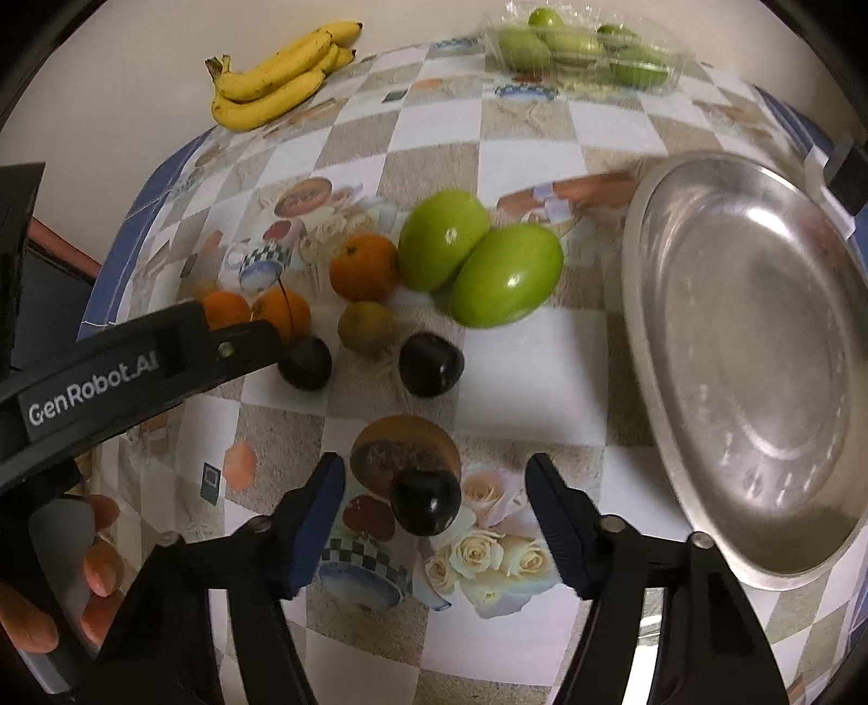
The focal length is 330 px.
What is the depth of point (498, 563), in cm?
12.4
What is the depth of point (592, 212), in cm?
15.2
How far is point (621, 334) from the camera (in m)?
0.135
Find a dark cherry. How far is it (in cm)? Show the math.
Position in the image: (426, 501)
Edges: (390, 501), (461, 504)
Size in pixels = √((461 − 390)² + (504 − 501)²) = 71 px
Actual size ≈ 2.8 cm
Depth = focal length × actual size ÷ size in pixels = 330 × 2.8 ÷ 71 = 13.0 cm
